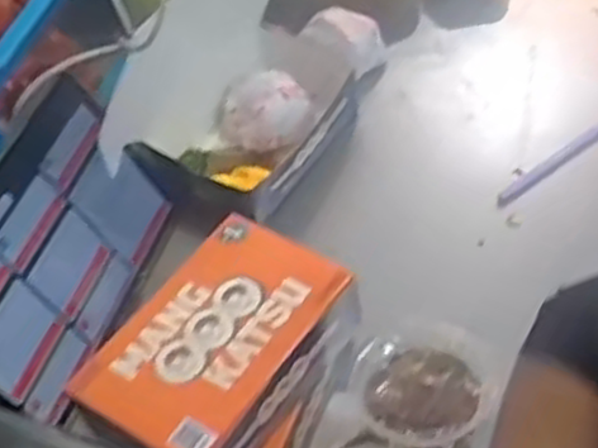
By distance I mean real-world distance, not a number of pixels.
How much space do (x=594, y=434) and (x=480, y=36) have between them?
611 millimetres

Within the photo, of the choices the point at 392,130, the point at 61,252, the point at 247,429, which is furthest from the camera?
the point at 392,130

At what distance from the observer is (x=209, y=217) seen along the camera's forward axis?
84.9 cm

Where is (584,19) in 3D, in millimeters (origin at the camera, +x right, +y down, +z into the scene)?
(289, -207, 943)

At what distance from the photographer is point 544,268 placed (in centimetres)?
77.9

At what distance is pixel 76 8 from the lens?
1.008 metres

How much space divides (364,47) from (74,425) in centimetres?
47.5

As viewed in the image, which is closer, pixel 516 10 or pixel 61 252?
pixel 61 252

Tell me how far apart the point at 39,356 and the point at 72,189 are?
0.132 metres

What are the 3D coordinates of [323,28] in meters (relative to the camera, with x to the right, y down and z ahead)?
(0.024, -0.188, 0.911)

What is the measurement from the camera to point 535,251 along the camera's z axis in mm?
776

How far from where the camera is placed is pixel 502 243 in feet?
2.557

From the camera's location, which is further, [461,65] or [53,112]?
[461,65]

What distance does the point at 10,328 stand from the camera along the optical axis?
2.238ft

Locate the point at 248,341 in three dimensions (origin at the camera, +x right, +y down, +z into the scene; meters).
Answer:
(-0.032, 0.075, 0.602)

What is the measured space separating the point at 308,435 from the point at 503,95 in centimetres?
41.4

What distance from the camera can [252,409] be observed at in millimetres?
572

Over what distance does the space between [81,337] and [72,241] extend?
2.98 inches

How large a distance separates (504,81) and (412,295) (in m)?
0.250

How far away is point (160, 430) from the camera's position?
1.873 feet

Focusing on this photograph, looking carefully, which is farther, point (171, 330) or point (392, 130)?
point (392, 130)

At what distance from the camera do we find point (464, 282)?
791mm

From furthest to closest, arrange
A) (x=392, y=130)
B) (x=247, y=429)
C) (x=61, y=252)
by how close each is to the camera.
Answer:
(x=392, y=130) → (x=61, y=252) → (x=247, y=429)
